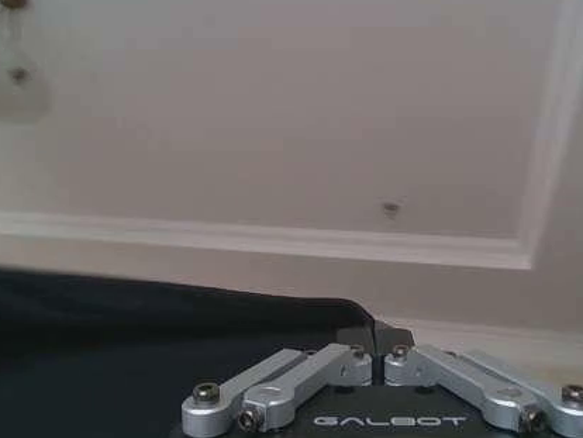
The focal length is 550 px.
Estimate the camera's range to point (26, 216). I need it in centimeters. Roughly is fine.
Point (26, 216) sits about 375 centimeters away.
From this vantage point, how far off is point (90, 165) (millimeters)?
3001 millimeters from the camera.
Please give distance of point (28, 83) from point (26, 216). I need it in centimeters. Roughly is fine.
Around 218 centimeters.
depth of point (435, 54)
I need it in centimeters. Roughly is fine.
185 centimeters from the camera.
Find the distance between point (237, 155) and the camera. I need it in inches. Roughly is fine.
104 inches or so.
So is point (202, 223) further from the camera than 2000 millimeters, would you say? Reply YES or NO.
YES
